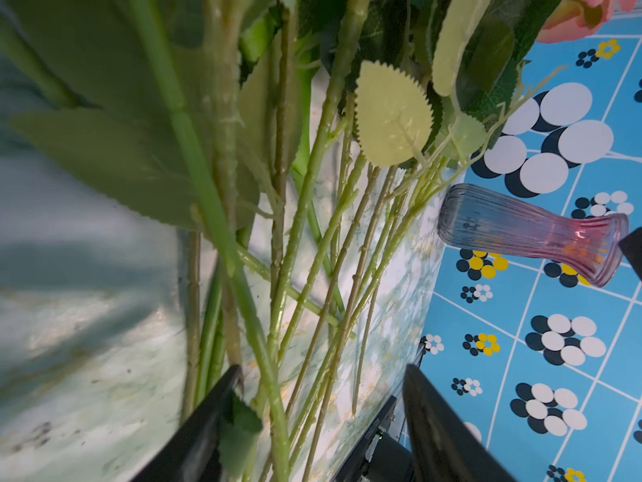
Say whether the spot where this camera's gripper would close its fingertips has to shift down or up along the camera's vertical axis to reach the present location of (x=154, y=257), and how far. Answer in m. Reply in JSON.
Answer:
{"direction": "up", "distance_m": 0.040}

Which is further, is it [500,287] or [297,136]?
[500,287]

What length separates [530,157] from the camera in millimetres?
576

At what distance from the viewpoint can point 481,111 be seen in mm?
127

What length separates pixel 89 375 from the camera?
91 mm

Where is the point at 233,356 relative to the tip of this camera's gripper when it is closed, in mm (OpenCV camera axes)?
(-36, -1, 17)

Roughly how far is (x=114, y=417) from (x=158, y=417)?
1.9 cm

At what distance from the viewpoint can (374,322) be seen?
0.33 meters

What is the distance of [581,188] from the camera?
0.53 meters

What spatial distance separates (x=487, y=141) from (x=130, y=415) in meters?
0.20

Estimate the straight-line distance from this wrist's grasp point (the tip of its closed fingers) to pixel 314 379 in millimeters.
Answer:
141

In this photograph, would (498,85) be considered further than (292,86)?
Yes

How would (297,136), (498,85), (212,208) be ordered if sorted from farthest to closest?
(498,85)
(297,136)
(212,208)

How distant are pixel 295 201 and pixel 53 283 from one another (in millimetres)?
100

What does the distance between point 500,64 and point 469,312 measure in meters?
0.64

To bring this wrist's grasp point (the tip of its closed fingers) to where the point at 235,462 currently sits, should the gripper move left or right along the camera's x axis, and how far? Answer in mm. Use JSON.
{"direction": "left", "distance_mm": 25}

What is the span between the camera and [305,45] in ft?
0.30

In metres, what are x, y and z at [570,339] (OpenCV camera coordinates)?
(0.501, 0.184, 0.557)

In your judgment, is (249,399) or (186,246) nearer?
(186,246)

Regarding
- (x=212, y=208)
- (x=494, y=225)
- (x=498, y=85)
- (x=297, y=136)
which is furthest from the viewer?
(x=494, y=225)

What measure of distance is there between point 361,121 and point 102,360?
0.396 ft

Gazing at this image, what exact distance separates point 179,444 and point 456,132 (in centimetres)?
15.3

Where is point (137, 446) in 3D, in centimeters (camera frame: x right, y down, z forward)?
(-7.5, 7.8, 11.4)

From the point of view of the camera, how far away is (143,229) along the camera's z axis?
0.09m

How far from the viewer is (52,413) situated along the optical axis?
8.6cm

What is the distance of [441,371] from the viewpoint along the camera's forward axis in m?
0.70

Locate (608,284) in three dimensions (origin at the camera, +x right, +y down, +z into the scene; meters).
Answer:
(0.543, 0.078, 0.519)
